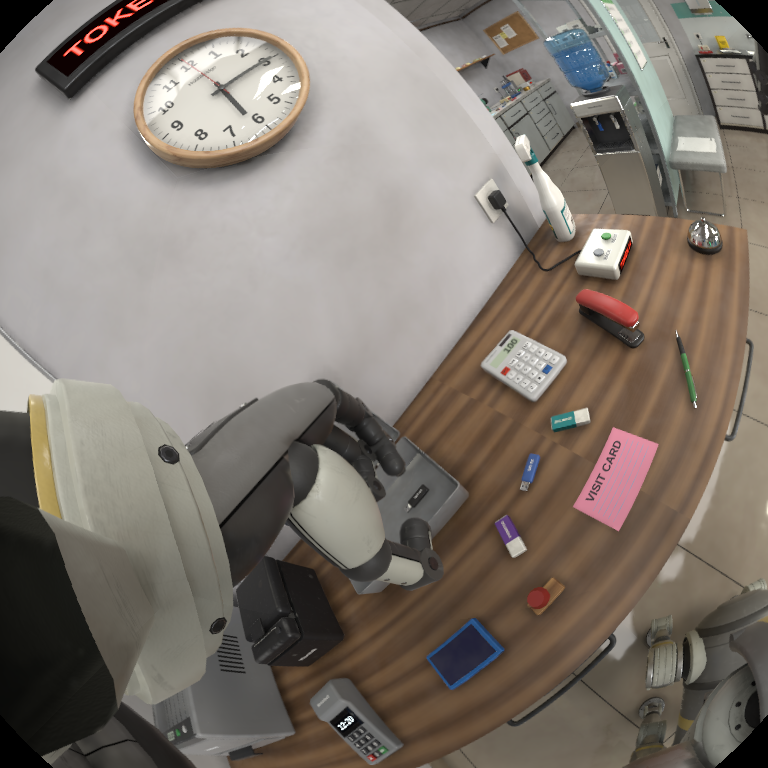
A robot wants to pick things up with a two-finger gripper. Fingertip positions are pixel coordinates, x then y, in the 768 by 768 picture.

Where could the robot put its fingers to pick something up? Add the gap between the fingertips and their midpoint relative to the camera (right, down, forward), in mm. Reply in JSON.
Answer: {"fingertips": [[673, 371], [698, 363]], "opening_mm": 48, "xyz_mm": [444, -24, 292]}

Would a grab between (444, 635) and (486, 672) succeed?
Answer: Yes

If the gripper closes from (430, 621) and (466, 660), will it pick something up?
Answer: No

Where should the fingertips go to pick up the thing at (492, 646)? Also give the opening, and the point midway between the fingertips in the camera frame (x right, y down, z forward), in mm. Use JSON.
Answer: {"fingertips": [[446, 633], [483, 676]], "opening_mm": 90, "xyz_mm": [111, 373, 293]}

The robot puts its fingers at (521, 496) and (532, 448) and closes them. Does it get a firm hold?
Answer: Yes

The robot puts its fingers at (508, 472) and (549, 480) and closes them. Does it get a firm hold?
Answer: Yes

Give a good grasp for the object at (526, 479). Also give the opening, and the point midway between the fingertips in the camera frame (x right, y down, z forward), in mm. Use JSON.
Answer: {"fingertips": [[517, 469], [542, 474]], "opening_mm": 43, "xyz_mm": [217, 131, 406]}

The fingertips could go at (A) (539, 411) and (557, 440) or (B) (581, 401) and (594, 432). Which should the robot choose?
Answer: B

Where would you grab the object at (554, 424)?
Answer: [[568, 408], [572, 434]]

